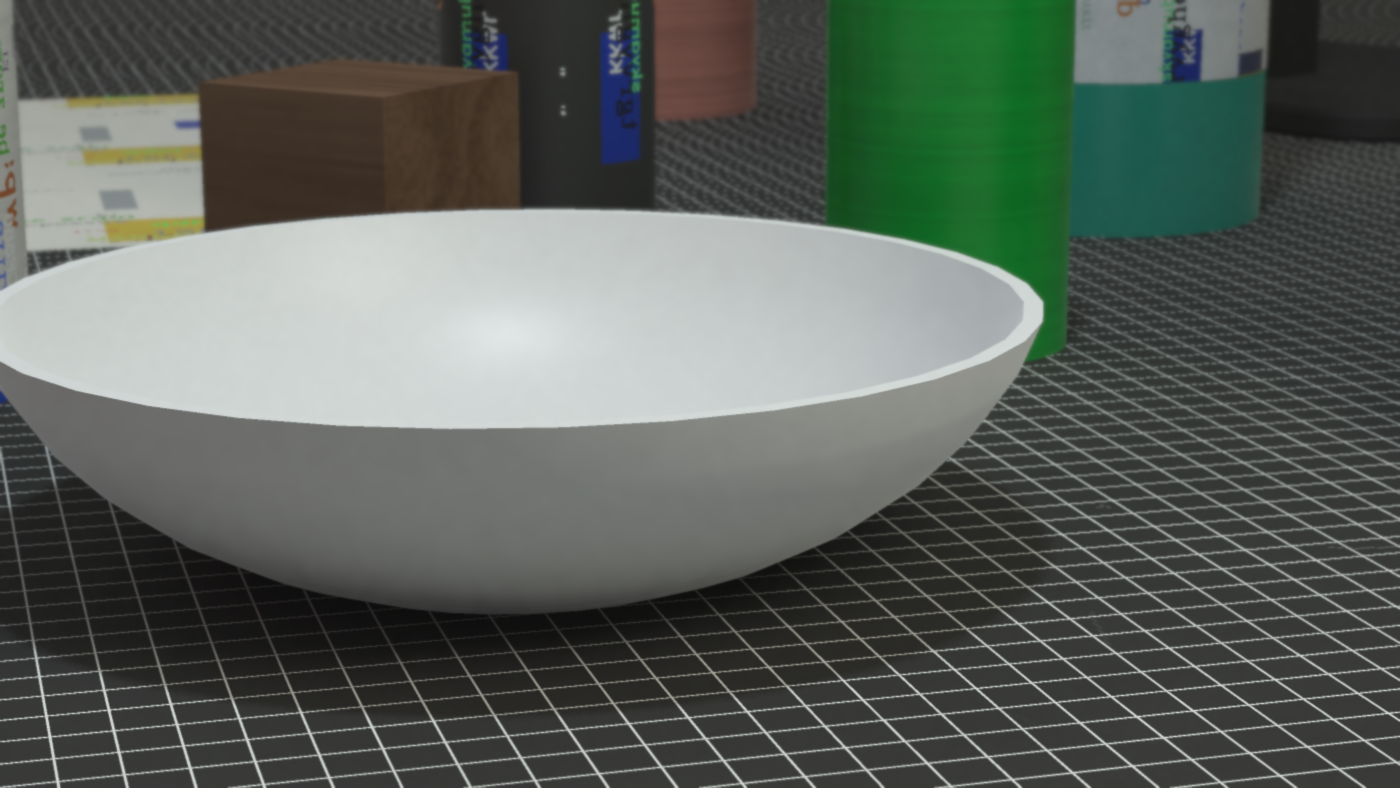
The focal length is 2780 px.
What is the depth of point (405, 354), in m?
0.507
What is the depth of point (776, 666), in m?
0.393
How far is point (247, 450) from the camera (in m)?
0.370
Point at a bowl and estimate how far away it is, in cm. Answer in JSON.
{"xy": [511, 357], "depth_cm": 51.1}
